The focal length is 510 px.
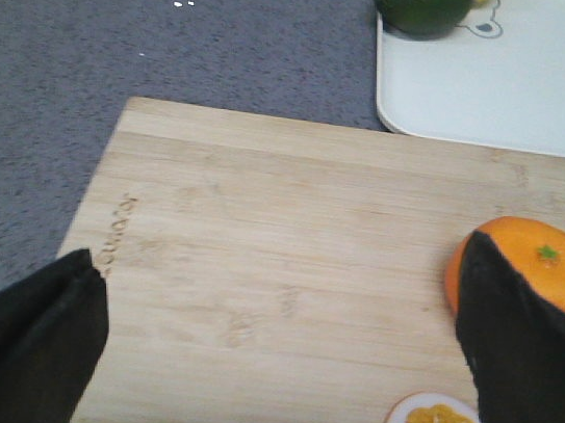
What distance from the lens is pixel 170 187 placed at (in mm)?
319

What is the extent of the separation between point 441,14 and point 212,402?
0.35m

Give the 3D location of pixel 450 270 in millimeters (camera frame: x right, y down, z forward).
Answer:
(91, 32, 279)

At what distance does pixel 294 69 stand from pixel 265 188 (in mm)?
142

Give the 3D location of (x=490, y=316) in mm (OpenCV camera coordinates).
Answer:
(38, 19, 95)

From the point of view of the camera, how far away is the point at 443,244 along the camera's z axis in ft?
1.03

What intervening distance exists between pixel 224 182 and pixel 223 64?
0.14m

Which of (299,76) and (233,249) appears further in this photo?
(299,76)

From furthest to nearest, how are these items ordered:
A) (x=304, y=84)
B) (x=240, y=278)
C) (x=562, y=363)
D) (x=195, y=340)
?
(x=304, y=84) → (x=240, y=278) → (x=195, y=340) → (x=562, y=363)

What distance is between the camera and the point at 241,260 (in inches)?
11.61

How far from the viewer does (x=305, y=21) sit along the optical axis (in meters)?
0.46

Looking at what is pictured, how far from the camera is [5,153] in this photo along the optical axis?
0.34 metres

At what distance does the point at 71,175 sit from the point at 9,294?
0.909ft

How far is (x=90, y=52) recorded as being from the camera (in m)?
0.41

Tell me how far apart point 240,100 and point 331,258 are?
0.16 m

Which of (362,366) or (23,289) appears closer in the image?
(23,289)

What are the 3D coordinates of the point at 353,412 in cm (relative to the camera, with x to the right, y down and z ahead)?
(3.4, 9.7, 25.5)

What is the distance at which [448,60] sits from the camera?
0.44 metres

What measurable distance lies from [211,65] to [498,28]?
0.28 meters

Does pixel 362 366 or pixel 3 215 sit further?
pixel 3 215

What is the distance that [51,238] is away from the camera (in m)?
0.31

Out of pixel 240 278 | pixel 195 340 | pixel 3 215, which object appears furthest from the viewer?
pixel 3 215

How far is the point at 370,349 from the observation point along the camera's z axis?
273mm
